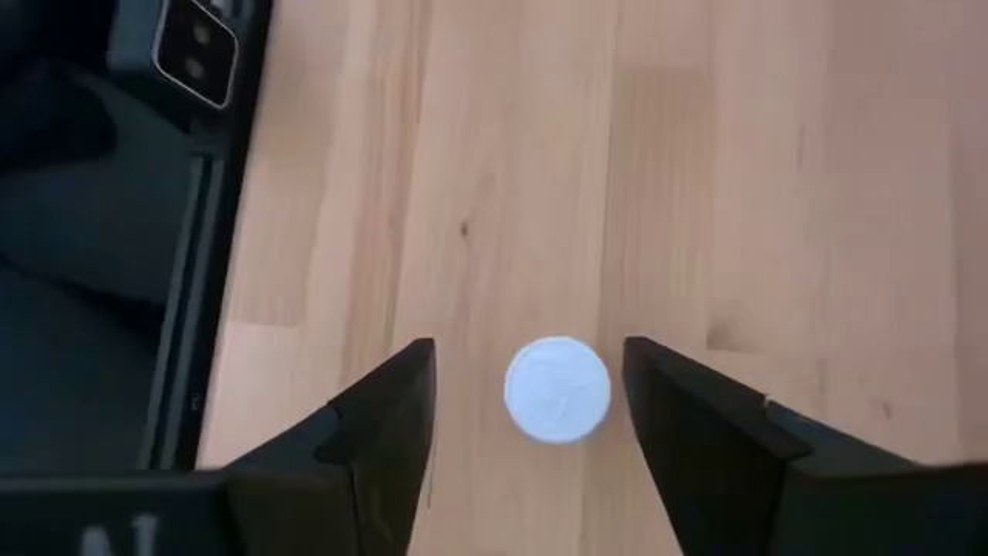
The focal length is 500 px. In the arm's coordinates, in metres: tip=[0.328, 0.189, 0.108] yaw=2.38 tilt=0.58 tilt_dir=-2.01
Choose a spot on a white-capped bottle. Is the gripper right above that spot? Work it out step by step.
White-capped bottle: at (558, 389)
Where the gripper would land: (563, 367)
Gap right in the picture ≈ -0.002 m
Gap up in the picture ≈ -0.007 m
Picture right, in the arm's axes = (cos(yaw), sin(yaw)) = (cos(2.38), sin(2.38)) = (-0.724, 0.690)
Picture up, in the arm's axes = (-sin(yaw), cos(yaw)) = (-0.690, -0.724)
Move = gap right · picture right + gap up · picture up = -0.002 · (-0.724, 0.690) + (-0.007) · (-0.690, -0.724) = (0.006, 0.004) m
New position = tip + move = (0.328, 0.189) + (0.006, 0.004) = (0.334, 0.193) m
Length of the move = √(0.006² + 0.004²) = 0.007 m
Lined up (within 0.02 m)? 0.007 < 0.02, so yes
